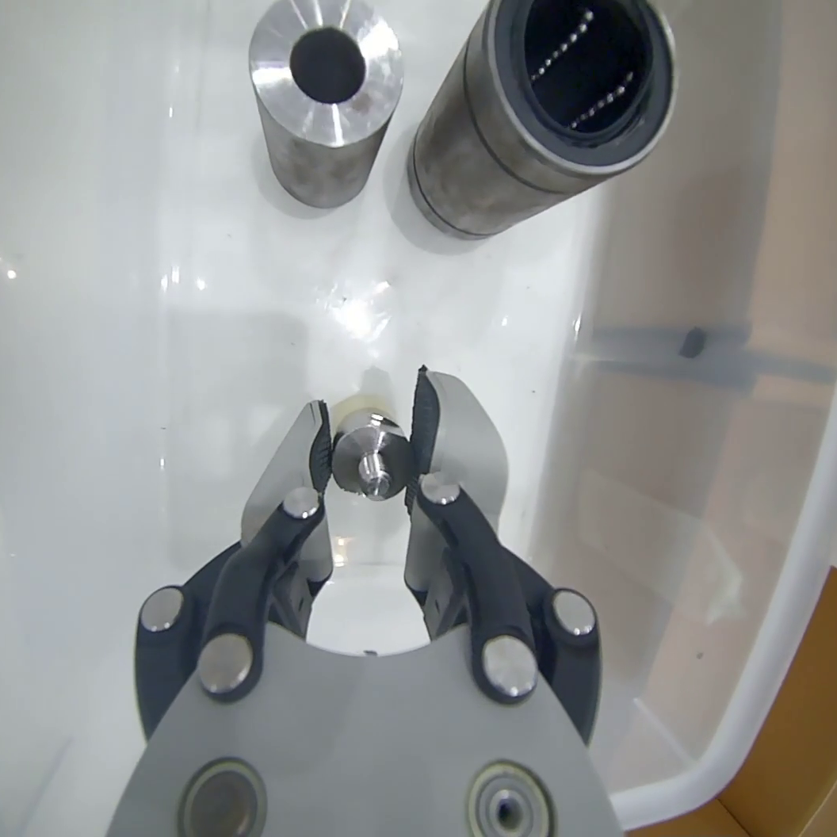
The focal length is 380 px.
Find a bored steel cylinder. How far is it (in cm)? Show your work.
Location: (324, 102)
Edge pixels: (257, 104), (395, 104)
Span in the image = 395 - 257 = 138 px
Physical span: about 3.4 cm
Distance from the camera = focal length * physical span / span in the image = 380 * 3.4 / 138 = 9.4 cm
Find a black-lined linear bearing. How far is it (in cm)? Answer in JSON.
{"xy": [525, 128], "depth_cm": 7.9}
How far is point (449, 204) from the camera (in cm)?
12.4
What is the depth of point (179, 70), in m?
0.12
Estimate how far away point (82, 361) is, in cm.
13.7
